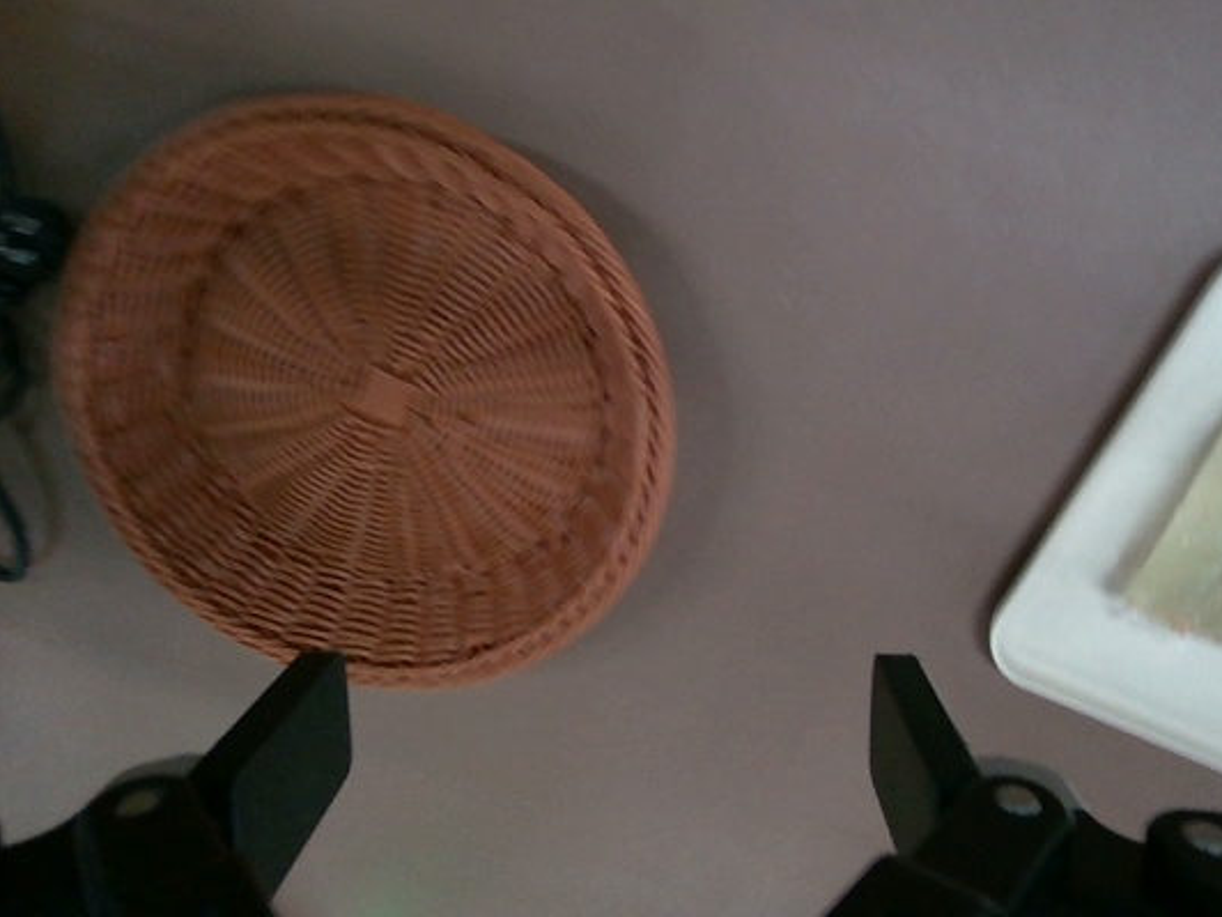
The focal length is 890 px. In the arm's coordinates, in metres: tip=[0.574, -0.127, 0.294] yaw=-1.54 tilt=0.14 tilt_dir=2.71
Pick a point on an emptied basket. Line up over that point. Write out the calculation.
Emptied basket: at (368, 389)
Going straight down, the gripper lands at: (692, 312)
Offset right in the picture ≈ -0.165 m
Offset up in the picture ≈ -0.037 m
Picture right, in the arm's axes = (cos(yaw), sin(yaw)) = (cos(-1.54), sin(-1.54)) = (0.031, -1.000)
Picture up, in the arm's axes = (-sin(yaw), cos(yaw)) = (1.000, 0.031)
Move = offset right × picture right + offset up × picture up = -0.165 × (0.031, -1.000) + (-0.037) × (1.000, 0.031) = (-0.042, 0.164) m
Target = tip + move = (0.574, -0.127) + (-0.042, 0.164) = (0.532, 0.037) m
Length of the move = √((-0.042)² + 0.164²) = 0.169 m
Lined up to begin with (within 0.02 m)? 0.169 ≥ 0.02, so no
